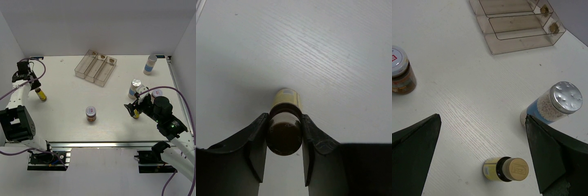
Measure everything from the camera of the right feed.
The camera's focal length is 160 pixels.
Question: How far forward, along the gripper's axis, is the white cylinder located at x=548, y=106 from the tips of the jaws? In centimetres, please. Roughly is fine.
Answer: about 9 centimetres

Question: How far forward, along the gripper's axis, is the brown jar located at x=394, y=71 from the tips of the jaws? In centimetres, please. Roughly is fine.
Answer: about 14 centimetres

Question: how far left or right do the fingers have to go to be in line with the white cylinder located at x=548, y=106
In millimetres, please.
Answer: right: 112 millimetres

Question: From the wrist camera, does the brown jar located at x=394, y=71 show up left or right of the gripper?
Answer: left

